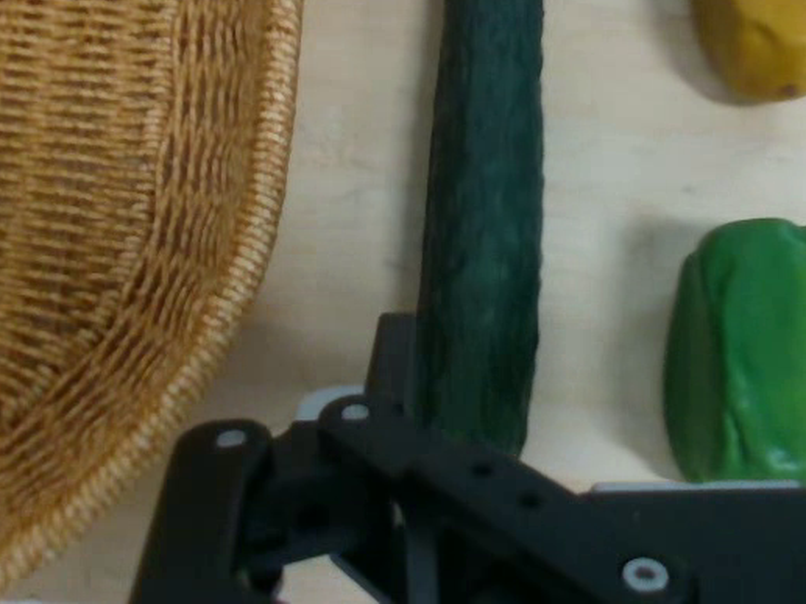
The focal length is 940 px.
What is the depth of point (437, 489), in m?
0.11
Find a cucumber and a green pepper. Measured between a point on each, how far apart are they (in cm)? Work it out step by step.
Cucumber: pixel (482, 214), depth: about 27.1 cm
Green pepper: pixel (778, 347), depth: about 24.9 cm
Difference in the image plane: about 8.5 cm
Depth difference = 27.1 - 24.9 = 2.2 cm
Distance = sqrt(difference in the image plane^2 + depth difference^2) = sqrt(8.5^2 + 2.2^2) = 8.8 cm
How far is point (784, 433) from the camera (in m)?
0.24
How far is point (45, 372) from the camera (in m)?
0.28
